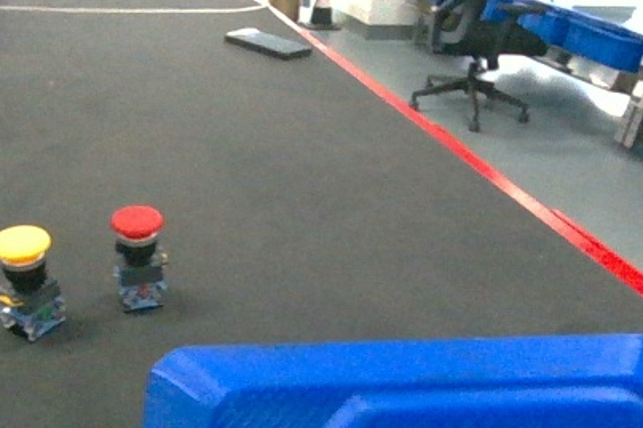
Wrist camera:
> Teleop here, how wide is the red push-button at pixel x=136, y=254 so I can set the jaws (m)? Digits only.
0.037
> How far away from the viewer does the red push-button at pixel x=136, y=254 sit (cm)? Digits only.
49.2
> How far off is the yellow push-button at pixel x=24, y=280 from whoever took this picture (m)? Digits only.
0.453
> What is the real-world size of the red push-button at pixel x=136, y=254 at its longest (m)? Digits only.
0.086
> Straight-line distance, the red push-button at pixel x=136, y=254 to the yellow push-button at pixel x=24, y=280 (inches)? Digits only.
3.2
